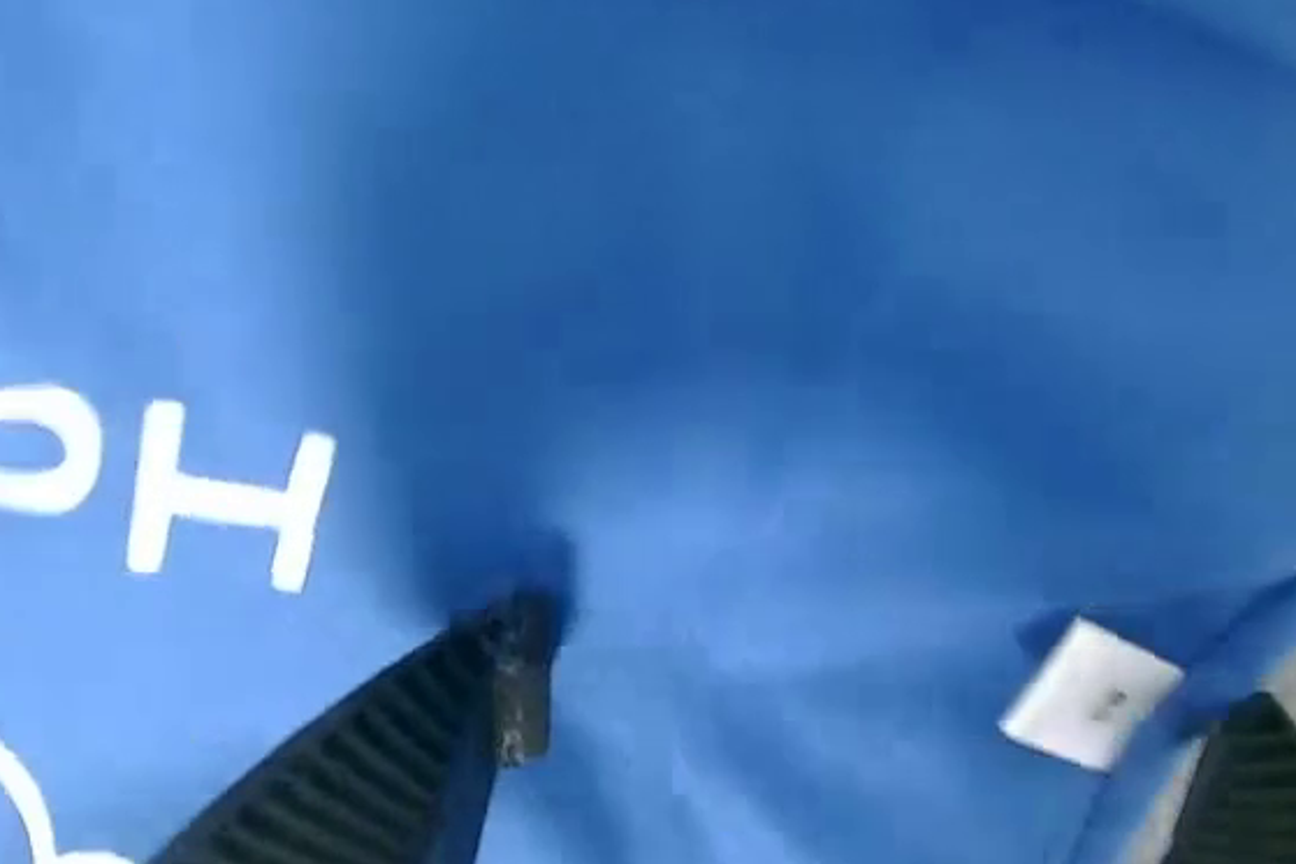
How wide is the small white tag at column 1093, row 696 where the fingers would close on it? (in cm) Around 1.6 cm, I'd say.
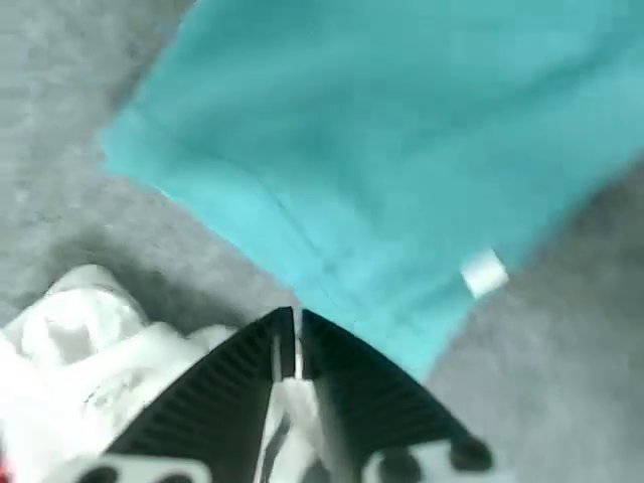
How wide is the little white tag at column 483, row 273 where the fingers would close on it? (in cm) Around 1.6 cm, I'd say.
